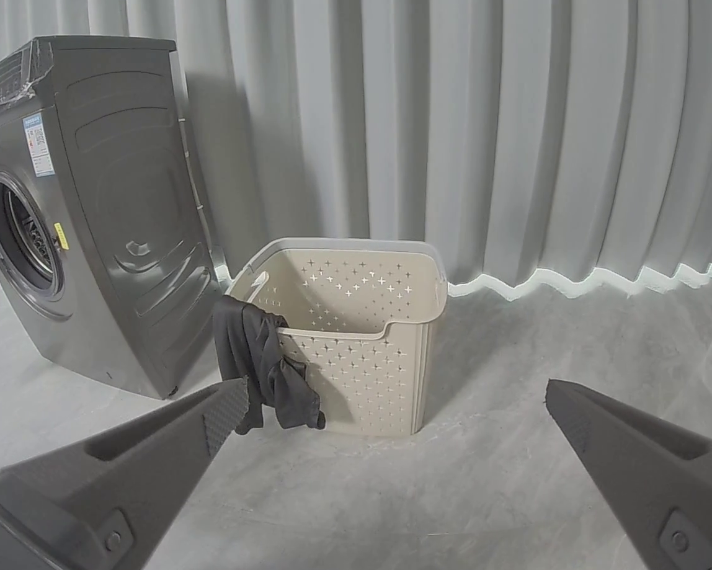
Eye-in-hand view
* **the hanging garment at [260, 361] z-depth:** 54.1 cm
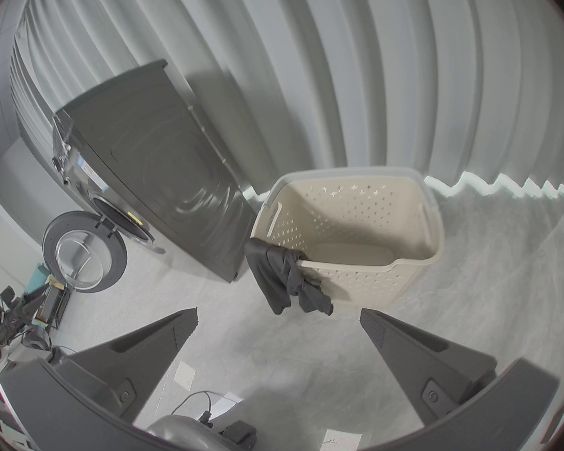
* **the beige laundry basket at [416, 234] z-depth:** 36.4 cm
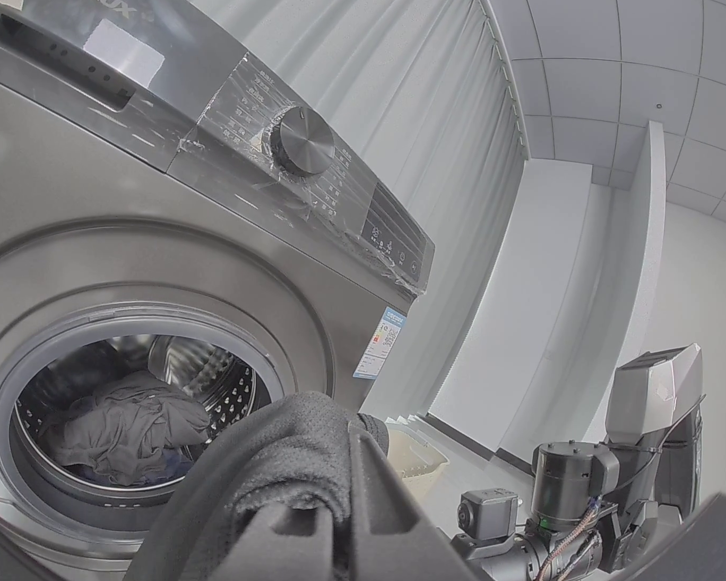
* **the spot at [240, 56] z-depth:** 16.0 cm
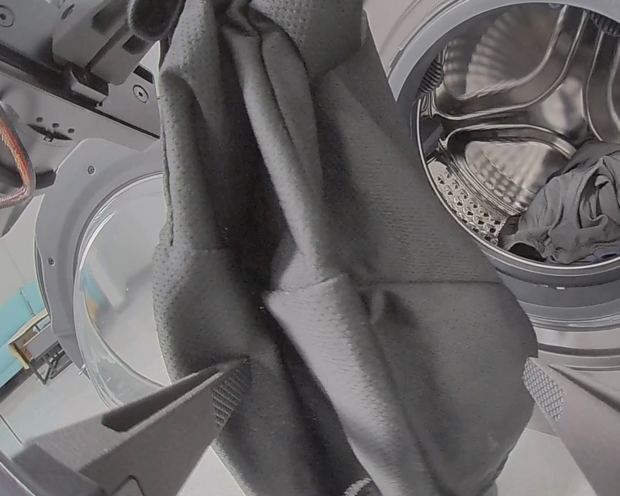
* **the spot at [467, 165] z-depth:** 52.1 cm
